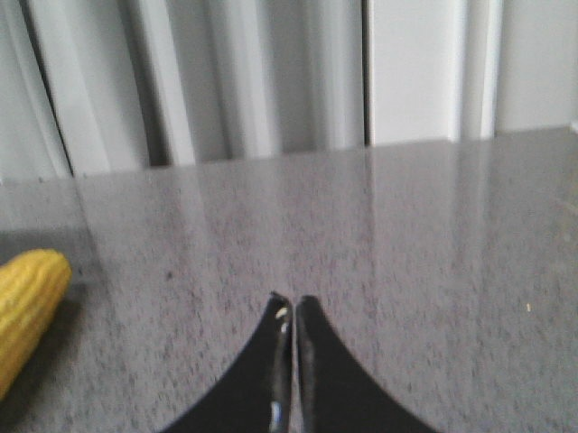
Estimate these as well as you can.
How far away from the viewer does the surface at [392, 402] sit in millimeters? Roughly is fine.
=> 68 millimeters from the camera.
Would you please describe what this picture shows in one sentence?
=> A speckled grey countertop stretches back towards pale vertical panels, with a yellow object that looks like corn at the left edge and dark gripper fingers at the bottom.
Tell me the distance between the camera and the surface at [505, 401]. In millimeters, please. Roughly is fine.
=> Its depth is about 208 millimeters.
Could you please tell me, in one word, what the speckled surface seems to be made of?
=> Granite
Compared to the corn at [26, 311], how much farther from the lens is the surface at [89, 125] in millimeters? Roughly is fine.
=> The surface at [89, 125] sits 358 millimeters further back.
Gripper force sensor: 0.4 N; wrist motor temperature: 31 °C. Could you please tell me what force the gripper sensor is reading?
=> The gripper force sensor is reading 0.4 N.
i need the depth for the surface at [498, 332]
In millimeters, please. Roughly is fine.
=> 254 millimeters.
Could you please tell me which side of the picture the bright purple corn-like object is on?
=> The corn-like object is on the left side, but it is yellow rather than purple.
